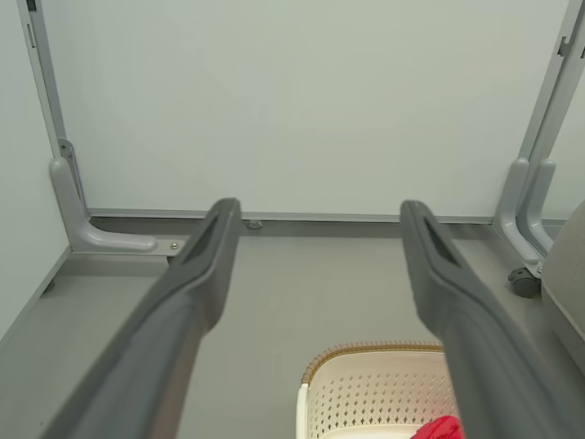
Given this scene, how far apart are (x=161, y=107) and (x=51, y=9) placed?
0.770ft

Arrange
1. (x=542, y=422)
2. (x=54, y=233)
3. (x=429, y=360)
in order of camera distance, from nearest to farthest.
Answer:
(x=542, y=422) → (x=429, y=360) → (x=54, y=233)

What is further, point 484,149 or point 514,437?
point 484,149

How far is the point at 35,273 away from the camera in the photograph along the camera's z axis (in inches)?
25.60

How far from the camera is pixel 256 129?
0.793 metres

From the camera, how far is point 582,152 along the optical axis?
2.823ft

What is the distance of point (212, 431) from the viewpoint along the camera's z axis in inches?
22.84

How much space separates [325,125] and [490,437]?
0.769m

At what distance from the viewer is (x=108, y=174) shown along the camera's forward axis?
827mm

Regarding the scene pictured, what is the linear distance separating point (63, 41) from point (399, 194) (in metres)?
0.720

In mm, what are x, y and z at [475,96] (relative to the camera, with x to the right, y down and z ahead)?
(371, -249, 779)

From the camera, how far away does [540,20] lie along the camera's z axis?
2.313 ft

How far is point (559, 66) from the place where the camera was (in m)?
0.758

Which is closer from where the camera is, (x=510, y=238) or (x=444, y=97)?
(x=444, y=97)

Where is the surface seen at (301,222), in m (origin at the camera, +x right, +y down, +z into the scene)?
(0.025, 0.008, 1.013)

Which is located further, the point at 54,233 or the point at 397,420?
the point at 54,233

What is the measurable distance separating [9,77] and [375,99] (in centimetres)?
60.1

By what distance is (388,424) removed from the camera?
0.571m

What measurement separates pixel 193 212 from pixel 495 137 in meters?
0.674

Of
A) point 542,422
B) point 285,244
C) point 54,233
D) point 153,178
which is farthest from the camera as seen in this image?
point 285,244

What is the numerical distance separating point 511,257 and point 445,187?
24.2 centimetres

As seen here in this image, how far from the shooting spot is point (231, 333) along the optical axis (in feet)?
2.360

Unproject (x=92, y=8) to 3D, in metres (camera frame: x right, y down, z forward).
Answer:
(-0.337, -0.356, 0.656)
